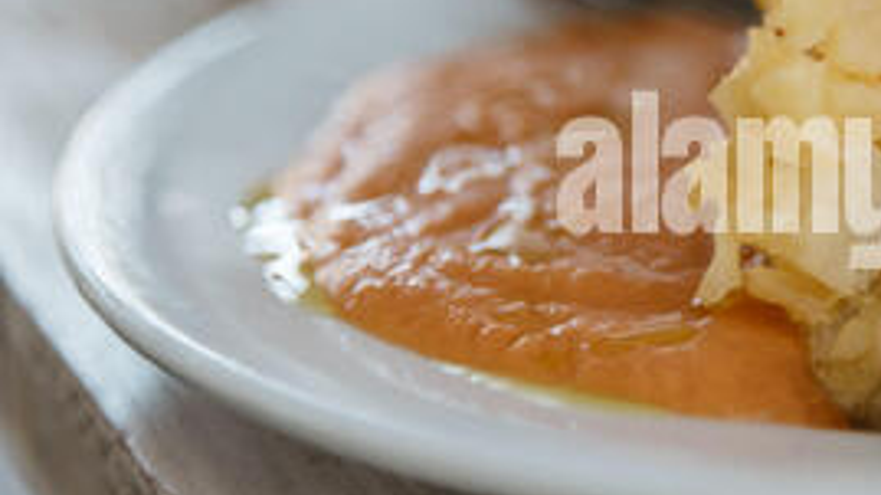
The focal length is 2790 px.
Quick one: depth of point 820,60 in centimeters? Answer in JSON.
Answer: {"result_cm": 27.4}
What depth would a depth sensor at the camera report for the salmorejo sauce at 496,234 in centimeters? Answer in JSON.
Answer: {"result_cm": 28.5}
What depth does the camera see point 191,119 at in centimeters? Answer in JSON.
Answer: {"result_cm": 31.4}
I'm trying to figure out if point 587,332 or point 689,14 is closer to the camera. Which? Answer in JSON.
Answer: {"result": "point 587,332"}
